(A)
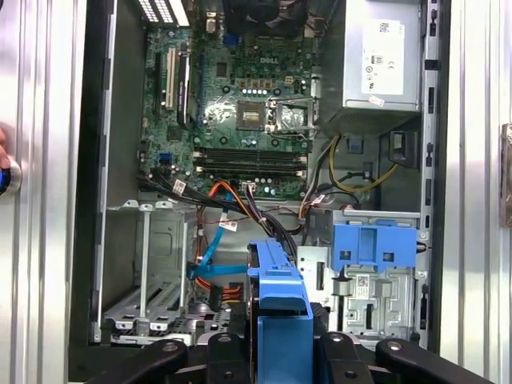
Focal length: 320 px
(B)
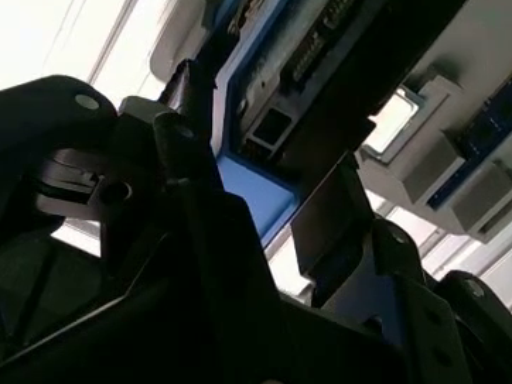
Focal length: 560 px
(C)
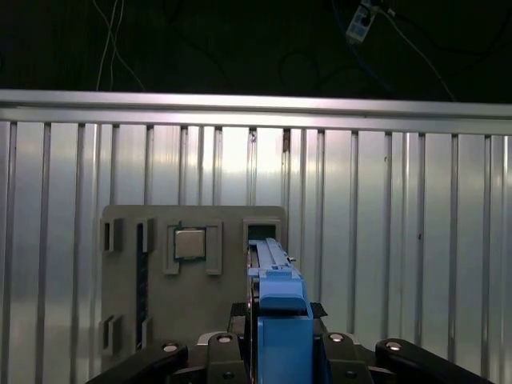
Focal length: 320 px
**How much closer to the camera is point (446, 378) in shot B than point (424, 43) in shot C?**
113.0 cm.

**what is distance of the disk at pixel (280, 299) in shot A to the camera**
12.2 cm.

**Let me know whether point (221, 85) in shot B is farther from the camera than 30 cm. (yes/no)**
No.

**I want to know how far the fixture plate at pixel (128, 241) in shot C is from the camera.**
35.7 cm.

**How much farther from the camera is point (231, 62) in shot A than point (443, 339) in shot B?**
37.2 cm.

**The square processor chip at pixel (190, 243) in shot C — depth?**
35.0 cm.

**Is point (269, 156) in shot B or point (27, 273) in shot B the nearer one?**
Point (269, 156) in shot B.

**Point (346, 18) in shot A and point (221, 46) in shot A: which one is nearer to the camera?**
Point (346, 18) in shot A.

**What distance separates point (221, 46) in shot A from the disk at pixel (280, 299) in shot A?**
43.2 cm.

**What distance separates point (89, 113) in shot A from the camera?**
30.3 cm.

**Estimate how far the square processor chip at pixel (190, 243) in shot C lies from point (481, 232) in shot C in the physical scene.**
34.3 cm.

